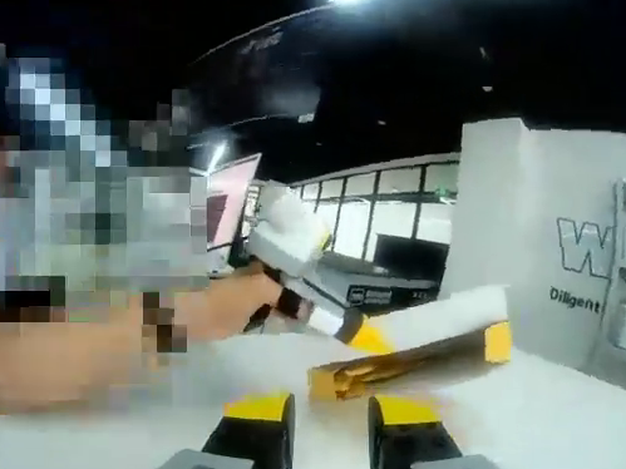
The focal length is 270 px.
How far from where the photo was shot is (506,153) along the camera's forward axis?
1912 millimetres

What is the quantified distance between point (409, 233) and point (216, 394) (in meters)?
3.724

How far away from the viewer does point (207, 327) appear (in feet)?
0.721

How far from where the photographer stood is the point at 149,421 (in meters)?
0.202

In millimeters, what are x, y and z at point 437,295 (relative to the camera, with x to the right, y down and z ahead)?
(1326, 628, 2556)

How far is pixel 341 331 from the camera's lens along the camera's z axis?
22.5 cm

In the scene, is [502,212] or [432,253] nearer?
[502,212]

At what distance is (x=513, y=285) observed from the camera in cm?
176.0

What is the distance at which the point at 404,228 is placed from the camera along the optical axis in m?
3.771

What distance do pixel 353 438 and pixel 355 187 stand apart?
4863 mm

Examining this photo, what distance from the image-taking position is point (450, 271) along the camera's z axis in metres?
2.279

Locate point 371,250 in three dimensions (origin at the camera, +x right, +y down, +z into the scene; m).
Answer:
(0.970, 0.253, 4.296)

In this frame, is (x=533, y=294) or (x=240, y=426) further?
(x=533, y=294)

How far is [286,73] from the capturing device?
1.535ft

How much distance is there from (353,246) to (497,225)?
2.921m

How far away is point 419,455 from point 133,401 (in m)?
0.342

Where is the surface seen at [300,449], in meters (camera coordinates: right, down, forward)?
(-0.019, 0.227, 0.214)

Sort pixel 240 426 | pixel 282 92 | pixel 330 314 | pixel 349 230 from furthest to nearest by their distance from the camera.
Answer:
pixel 349 230 > pixel 282 92 > pixel 330 314 > pixel 240 426

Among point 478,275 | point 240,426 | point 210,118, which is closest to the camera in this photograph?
point 240,426

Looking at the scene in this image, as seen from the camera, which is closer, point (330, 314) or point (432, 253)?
point (330, 314)

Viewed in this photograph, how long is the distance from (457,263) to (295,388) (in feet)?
7.701

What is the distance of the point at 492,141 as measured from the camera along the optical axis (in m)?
2.047

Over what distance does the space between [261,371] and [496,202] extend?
2413mm
